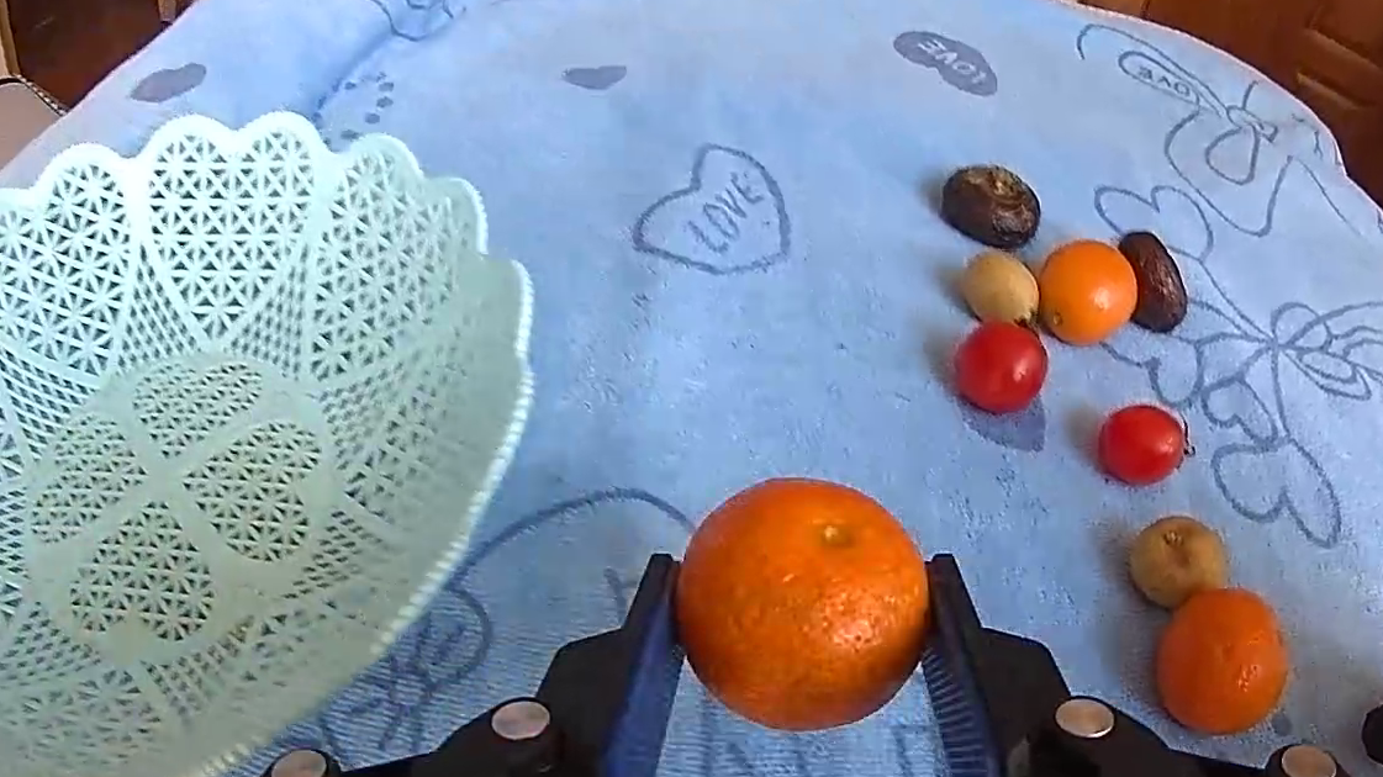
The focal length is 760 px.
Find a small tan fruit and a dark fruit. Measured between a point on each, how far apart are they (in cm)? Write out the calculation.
Small tan fruit: pixel (1177, 561), depth ≈ 18.5 cm
Dark fruit: pixel (986, 200), depth ≈ 29.4 cm
Difference in the image plane ≈ 12.6 cm
Depth difference = 29.4 - 18.5 = 10.9 cm
Distance = sqrt(difference in the image plane^2 + depth difference^2) = sqrt(12.6^2 + 10.9^2) = 16.7 cm
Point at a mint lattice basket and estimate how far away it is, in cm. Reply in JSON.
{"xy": [198, 411], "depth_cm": 17.2}
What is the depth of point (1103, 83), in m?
0.465
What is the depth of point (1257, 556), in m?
0.214
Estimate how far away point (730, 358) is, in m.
0.234
